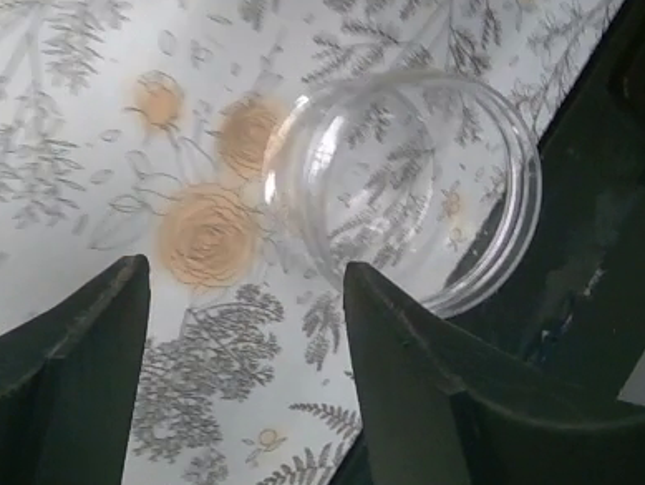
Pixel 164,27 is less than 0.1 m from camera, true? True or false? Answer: False
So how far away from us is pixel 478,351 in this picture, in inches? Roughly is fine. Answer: Its depth is about 4 in.
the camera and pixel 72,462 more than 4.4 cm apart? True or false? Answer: True
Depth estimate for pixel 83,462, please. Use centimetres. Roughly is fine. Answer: 9 cm or so.
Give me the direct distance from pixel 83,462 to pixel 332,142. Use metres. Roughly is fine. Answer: Just about 0.19 m.
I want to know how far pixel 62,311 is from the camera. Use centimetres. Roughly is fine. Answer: It's roughly 10 cm from the lens.
